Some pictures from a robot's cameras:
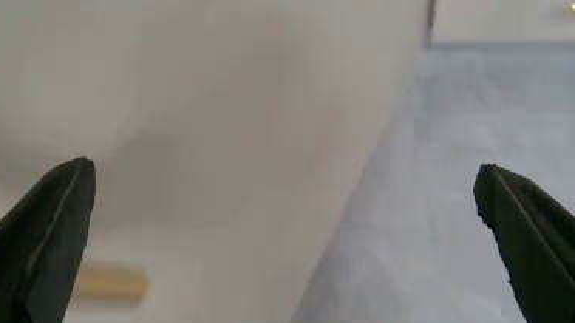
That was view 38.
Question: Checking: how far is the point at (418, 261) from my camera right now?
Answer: 684 mm, roughly.

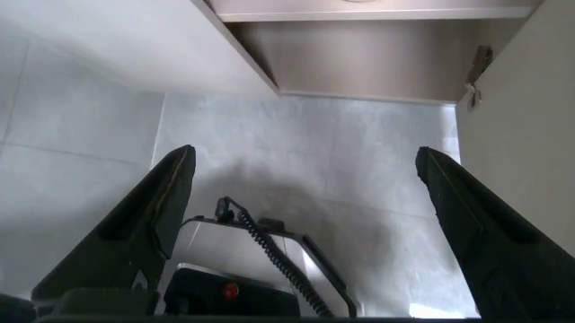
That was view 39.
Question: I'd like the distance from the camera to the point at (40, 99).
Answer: Roughly 608 mm from the viewpoint.

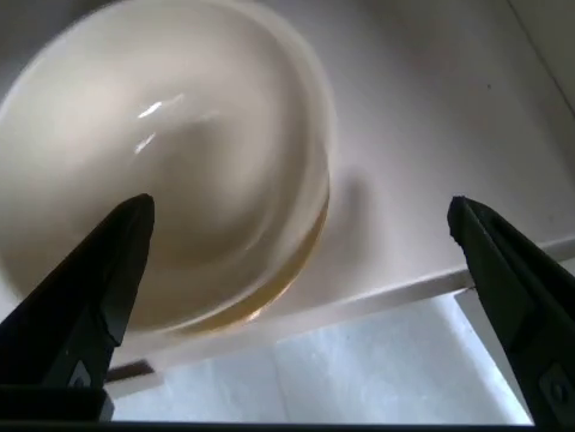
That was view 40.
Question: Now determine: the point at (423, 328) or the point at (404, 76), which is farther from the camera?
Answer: the point at (423, 328)

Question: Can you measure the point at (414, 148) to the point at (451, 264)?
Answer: About 63 mm.

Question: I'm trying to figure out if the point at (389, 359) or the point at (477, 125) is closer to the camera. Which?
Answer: That's the point at (477, 125).

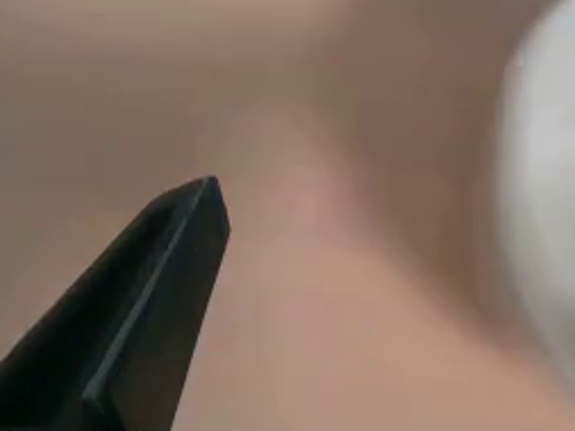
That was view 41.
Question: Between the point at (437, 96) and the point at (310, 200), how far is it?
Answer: It's about 56 mm.

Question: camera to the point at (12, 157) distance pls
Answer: 196 mm from the camera.

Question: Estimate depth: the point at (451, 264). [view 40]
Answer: It's about 195 mm away.

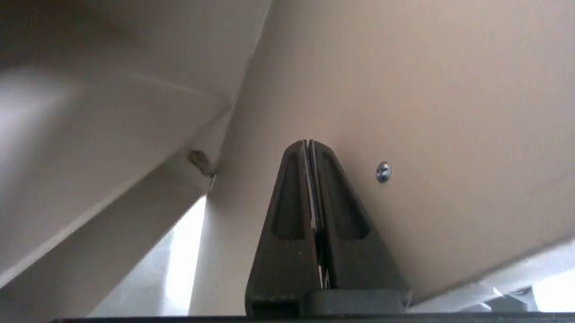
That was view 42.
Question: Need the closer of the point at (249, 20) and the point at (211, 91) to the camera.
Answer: The point at (249, 20) is closer.

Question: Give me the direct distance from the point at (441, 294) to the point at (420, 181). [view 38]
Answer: I get 153 mm.

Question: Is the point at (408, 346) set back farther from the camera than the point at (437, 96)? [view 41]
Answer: No

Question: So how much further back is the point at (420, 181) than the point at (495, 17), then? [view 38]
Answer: It's 120 mm farther away.

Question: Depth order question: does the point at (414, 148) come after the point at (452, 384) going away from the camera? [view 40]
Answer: No

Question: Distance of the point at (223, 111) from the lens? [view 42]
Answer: Its depth is about 481 mm.

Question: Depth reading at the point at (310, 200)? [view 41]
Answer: About 206 mm from the camera.

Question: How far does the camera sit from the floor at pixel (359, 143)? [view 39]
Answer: Approximately 745 mm.

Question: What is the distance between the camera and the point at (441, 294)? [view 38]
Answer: Close to 668 mm.

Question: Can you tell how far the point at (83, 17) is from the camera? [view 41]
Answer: It's about 213 mm away.

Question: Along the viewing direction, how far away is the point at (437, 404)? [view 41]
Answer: Somewhere near 191 mm.

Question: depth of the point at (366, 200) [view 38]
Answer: Maybe 723 mm.

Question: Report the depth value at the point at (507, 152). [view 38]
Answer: It's about 709 mm away.

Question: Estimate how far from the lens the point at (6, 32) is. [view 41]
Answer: Roughly 207 mm.

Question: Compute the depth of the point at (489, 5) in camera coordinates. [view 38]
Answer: Depth: 571 mm.

